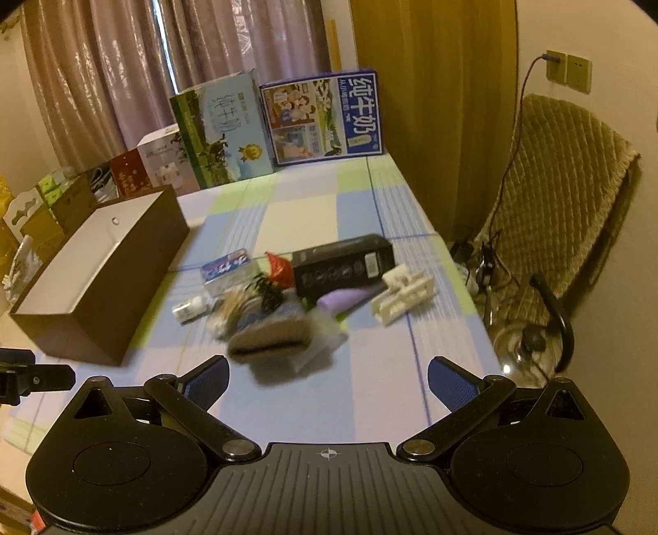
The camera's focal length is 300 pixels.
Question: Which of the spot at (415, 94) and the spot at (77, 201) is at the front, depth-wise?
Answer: The spot at (415, 94)

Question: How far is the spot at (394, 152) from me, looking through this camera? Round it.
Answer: Roughly 33 in

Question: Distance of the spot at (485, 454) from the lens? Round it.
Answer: Roughly 2 in

